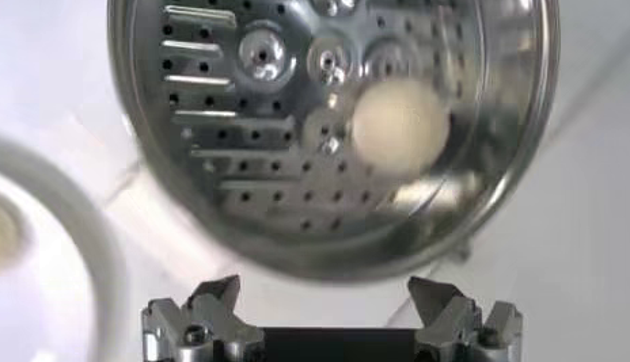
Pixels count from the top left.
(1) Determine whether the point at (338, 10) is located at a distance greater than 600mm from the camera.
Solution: Nope.
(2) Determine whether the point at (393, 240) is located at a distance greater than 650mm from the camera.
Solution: Nope.
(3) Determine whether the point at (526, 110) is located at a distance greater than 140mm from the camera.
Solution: Yep.
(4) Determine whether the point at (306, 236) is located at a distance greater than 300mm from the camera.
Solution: Yep.
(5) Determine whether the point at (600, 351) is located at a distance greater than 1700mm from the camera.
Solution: Nope.
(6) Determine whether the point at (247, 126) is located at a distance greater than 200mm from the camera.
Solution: Yep.
